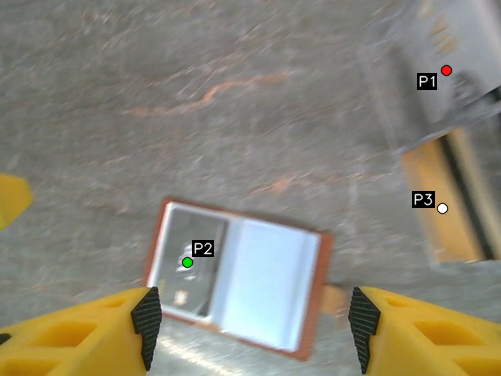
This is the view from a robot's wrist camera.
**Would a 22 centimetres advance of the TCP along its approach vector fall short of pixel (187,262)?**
No

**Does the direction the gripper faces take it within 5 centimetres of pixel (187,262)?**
No

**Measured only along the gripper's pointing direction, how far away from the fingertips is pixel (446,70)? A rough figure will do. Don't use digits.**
Fifteen centimetres

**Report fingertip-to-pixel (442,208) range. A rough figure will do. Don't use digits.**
Eighteen centimetres

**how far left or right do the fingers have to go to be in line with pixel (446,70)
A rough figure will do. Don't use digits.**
Thirteen centimetres right

